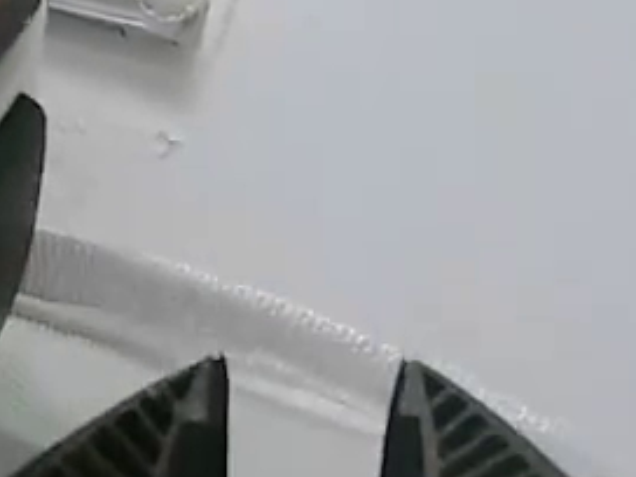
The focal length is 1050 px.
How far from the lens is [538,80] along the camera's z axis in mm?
505

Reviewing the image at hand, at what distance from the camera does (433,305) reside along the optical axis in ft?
1.728

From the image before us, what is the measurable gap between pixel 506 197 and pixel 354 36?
13.0 cm

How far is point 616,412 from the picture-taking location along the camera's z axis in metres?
0.471

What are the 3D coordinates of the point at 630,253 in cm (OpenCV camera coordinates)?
(13.9, 0.7, 47.3)

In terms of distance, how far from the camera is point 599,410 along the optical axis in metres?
0.475

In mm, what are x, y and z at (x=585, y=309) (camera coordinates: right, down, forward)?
(122, 32, 482)

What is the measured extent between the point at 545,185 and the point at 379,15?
13.6 centimetres

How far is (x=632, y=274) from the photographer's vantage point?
471 millimetres

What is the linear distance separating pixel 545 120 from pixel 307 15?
0.522 ft

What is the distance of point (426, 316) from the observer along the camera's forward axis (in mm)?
527

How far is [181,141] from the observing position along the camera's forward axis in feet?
2.050

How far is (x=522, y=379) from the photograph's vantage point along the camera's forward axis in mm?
495

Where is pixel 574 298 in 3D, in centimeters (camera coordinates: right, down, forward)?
(11.7, 2.7, 48.6)

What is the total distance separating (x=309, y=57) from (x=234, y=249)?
0.381ft

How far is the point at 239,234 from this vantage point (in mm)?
597

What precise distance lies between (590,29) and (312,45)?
0.524ft
